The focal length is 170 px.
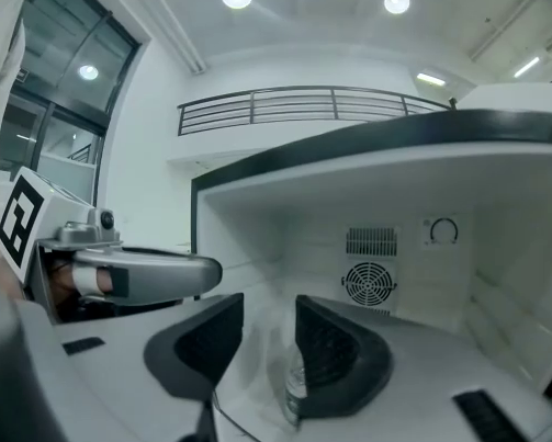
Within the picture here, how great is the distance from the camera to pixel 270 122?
2577 millimetres

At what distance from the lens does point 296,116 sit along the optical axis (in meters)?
2.710

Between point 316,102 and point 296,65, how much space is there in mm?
1174

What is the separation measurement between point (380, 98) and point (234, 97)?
9.882 feet

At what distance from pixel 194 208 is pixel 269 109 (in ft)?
10.830

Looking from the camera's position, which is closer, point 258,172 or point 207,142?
point 258,172

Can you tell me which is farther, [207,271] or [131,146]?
[131,146]

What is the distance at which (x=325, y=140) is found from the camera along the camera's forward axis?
0.347ft

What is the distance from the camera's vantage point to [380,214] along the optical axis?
10.30 inches

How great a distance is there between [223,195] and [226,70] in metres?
4.481

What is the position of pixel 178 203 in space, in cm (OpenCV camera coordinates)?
(-209.9, -36.6, 320.6)

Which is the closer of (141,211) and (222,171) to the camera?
(222,171)

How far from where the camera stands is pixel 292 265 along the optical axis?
0.366m

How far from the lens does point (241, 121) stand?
2782mm

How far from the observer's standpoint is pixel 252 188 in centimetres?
16.0

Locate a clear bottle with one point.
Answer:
[294, 380]

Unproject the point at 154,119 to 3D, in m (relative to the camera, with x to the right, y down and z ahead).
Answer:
(-2.190, -1.829, 2.234)

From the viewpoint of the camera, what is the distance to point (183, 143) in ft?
8.872
